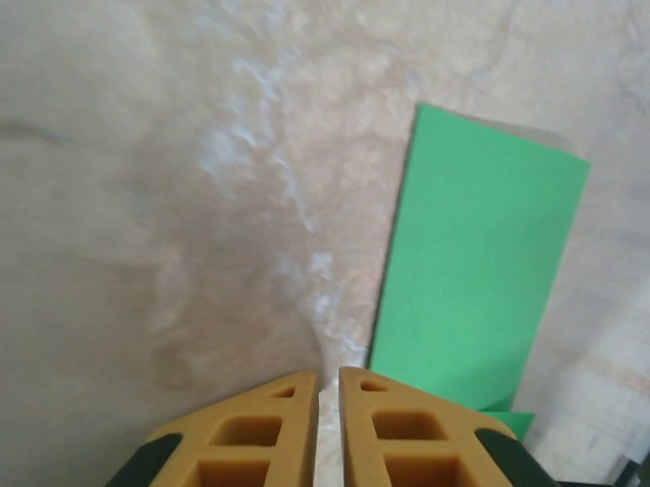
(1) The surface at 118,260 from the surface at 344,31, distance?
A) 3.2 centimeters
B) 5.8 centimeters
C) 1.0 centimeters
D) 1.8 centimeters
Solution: B
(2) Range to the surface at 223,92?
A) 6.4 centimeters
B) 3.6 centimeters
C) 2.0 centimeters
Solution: A
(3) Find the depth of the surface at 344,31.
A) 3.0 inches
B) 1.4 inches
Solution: A
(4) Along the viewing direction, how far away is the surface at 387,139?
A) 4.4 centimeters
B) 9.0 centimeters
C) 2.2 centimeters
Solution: B
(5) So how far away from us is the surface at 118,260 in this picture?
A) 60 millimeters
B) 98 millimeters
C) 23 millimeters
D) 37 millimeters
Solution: A
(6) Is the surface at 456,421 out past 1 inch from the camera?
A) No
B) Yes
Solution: B
